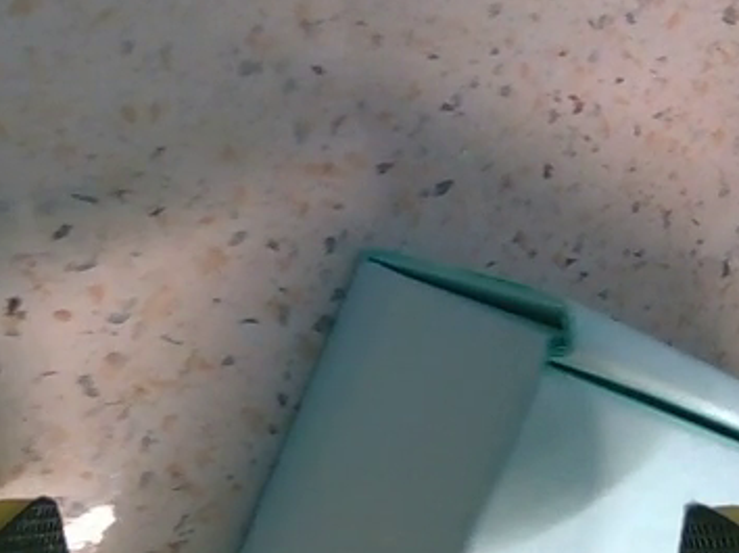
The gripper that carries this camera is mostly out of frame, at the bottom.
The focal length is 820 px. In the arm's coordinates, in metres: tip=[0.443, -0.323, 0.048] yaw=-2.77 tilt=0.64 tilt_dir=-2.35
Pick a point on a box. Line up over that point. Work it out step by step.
Box: pixel (531, 539)
Spot straight below the gripper: (374, 543)
Error right in the image ≈ 0.015 m
Error up in the image ≈ 0.001 m
Image right, in the arm's axes = (cos(yaw), sin(yaw)) = (cos(-2.77), sin(-2.77)) = (-0.932, -0.363)
Image up, in the arm's axes = (-sin(yaw), cos(yaw)) = (0.363, -0.932)
Move = error right × image right + error up × image up = 0.015 × (-0.932, -0.363) + 0.001 × (0.363, -0.932) = (-0.014, -0.006) m
Goal = tip + move = (0.443, -0.323) + (-0.014, -0.006) = (0.429, -0.329) m
Distance to move = √((-0.014)² + (-0.006)²) = 0.015 m
Lined up before the move (within 0.02 m)? 0.015 < 0.02, so yes
